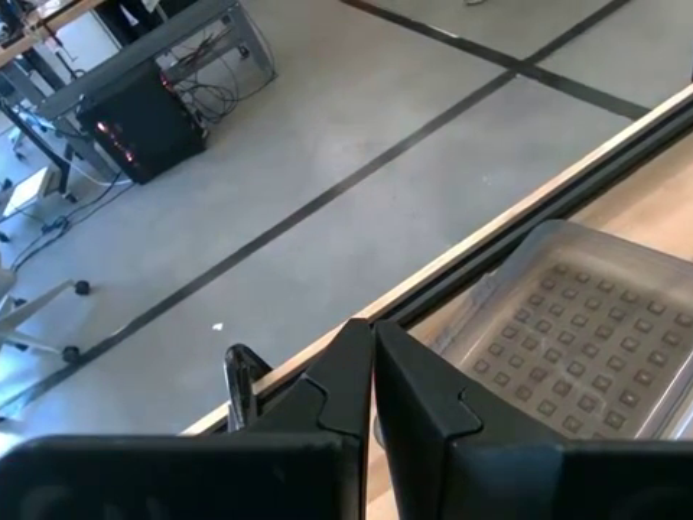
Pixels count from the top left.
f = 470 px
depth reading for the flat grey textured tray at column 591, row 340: 32 cm.
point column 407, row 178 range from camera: 183 cm.
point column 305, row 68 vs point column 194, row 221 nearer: Point column 194, row 221.
